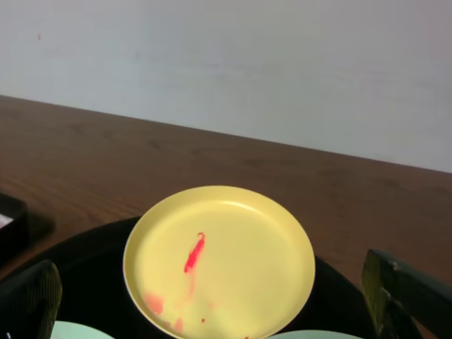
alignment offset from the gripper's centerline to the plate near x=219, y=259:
1.8 cm right, 14.4 cm down.
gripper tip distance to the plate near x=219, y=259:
22.8 cm.
